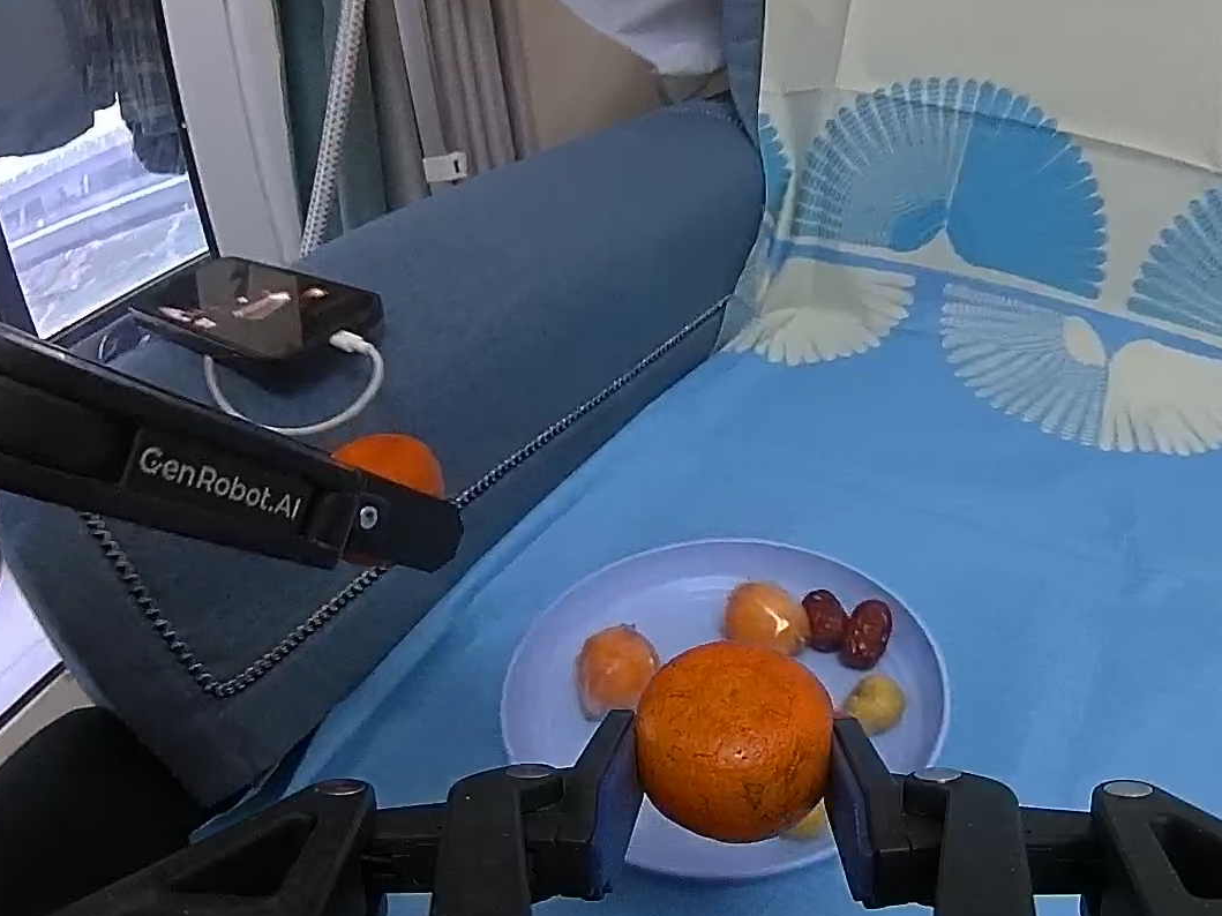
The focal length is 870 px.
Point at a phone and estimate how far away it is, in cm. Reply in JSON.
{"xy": [257, 318], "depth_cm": 38.6}
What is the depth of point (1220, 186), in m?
0.560
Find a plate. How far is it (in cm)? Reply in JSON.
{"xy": [674, 588], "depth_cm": 45.5}
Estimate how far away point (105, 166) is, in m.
1.941
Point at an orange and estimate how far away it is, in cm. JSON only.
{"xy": [732, 719], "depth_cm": 13.0}
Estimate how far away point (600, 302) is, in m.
0.552
